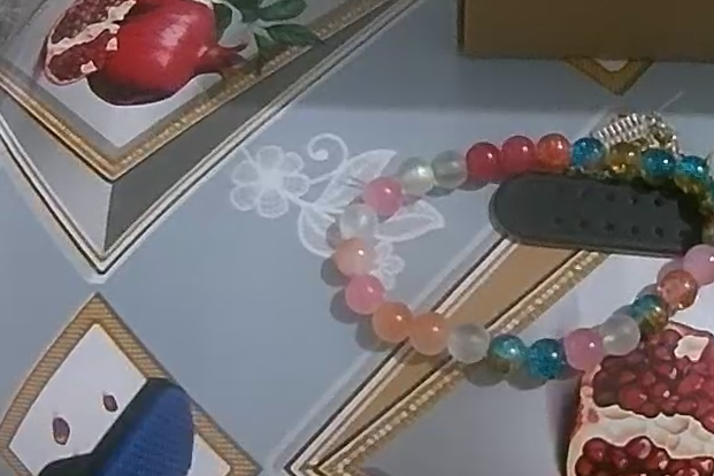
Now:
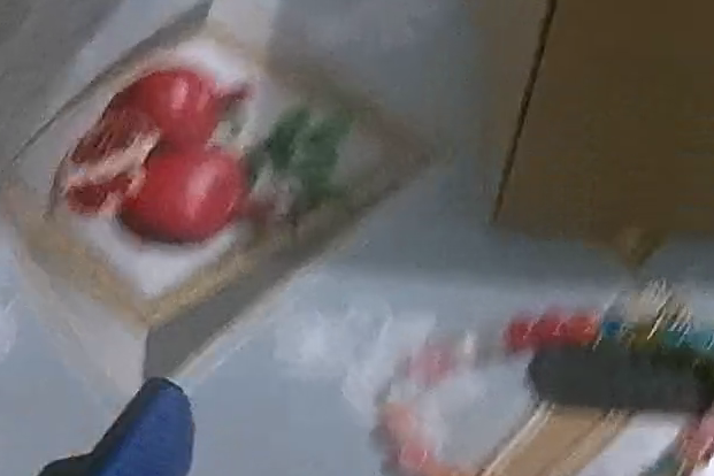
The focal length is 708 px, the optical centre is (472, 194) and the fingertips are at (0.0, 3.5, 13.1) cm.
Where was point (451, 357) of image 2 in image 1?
[407, 187]
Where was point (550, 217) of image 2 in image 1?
[517, 38]
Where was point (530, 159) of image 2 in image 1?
out of view
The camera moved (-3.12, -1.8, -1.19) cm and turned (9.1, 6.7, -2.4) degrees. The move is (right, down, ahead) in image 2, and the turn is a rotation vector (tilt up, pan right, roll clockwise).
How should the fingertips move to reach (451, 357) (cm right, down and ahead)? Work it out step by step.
Match in image 1: (407, 187)
Lens distortion: small
Without the rotation = (407, 187) rotated by (-9.1, -6.7, 2.4) degrees = (319, 297)
Disparity in x = 319 - 451 = -132 px
Pixels from centre = 319 - 472 = -153 px
Depth = (focal length * move right - pixels from centre * move ahead) / disparity = (708 * (-3.12) - (-153) * (-1.19)) / (-132) = (-2208.96 - 182.07) / (-132) = -2391.03 / (-132) = 18.1 cm
Right of the camera = (x - centre x) * depth / focal length = (451 - 472) * 18.1 / 708 = -0.5 cm
Down from the camera = (y - centre y) * depth / focal length = (357 - 194) * 18.1 / 708 = 4.2 cm
Offset = (right, down, depth) - fingertips = (-0.5, 4.2, 18.1) - (0.0, 3.5, 13.1) = (-0.5, 0.7, 5.0) cm
Between the fingers? no
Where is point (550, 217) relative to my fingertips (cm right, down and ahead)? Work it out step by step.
Match in image 1: (517, 38)
Lens distortion: small
Without the rotation = (517, 38) rotated by (-9.1, -6.7, 2.4) degrees = (438, 153)
Disparity in x = 438 - 550 = -112 px
Pixels from centre = 438 - 472 = -34 px
Depth = (focal length * move right - pixels from centre * move ahead) / disparity = (708 * (-3.12) - (-34) * (-1.19)) / (-112) = (-2208.96 - 40.46) / (-112) = -2249.42 / (-112) = 20.1 cm
Right of the camera = (x - centre x) * depth / focal length = (550 - 472) * 20.1 / 708 = 2.2 cm
Down from the camera = (y - centre y) * depth / focal length = (217 - 194) * 20.1 / 708 = 0.7 cm
Offset = (right, down, depth) - fingertips = (2.2, 0.7, 20.1) - (0.0, 3.5, 13.1) = (2.2, -2.8, 7.0) cm
Between the fingers? no
